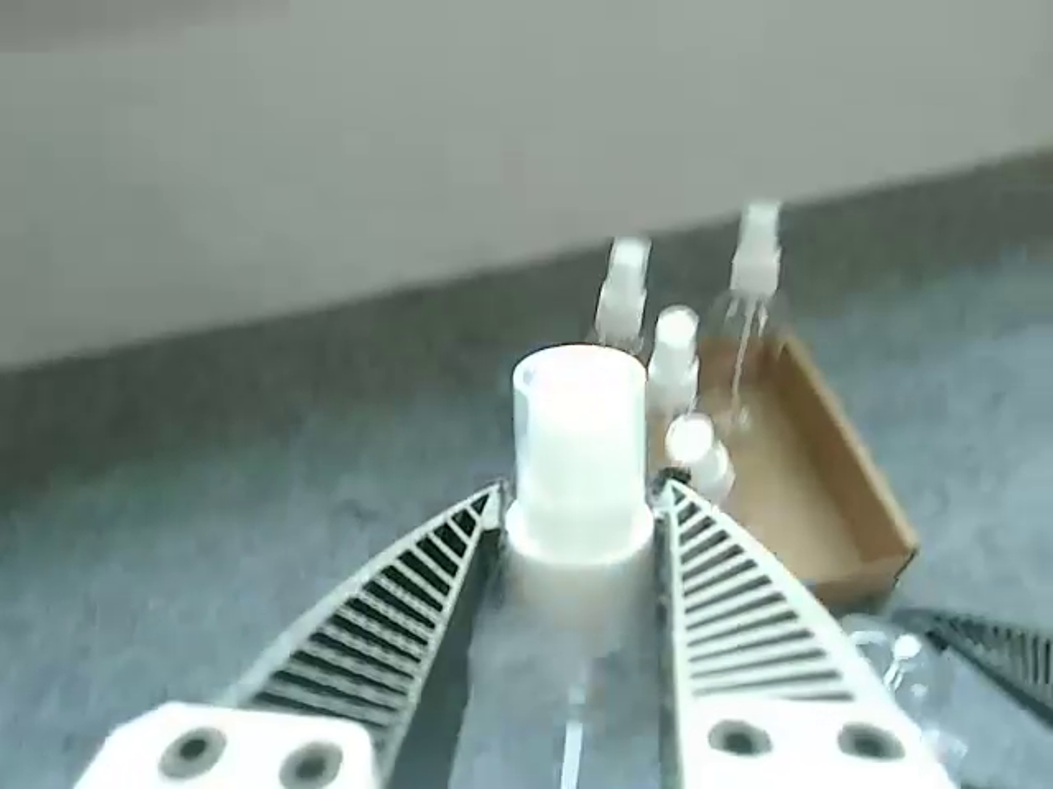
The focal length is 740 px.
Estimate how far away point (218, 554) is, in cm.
44.2
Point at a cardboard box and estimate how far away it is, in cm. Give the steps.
Position in the image: (813, 497)
Edges: (747, 399), (867, 597)
Apparent span = √((867 − 747)² + (597 − 399)²) = 232 px
Actual span ≈ 13.5 cm
Depth = focal length × actual span / apparent span = 740 × 13.5 / 232 = 43.1 cm
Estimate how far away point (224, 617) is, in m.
0.416
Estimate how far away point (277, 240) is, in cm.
52.4
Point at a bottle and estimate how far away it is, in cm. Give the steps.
Position in the image: (622, 295)
Edges: (599, 293), (644, 297)
Apparent span = √((644 − 599)² + (297 − 293)²) = 45 px
Actual span ≈ 2.2 cm
Depth = focal length × actual span / apparent span = 740 × 2.2 / 45 = 36.2 cm
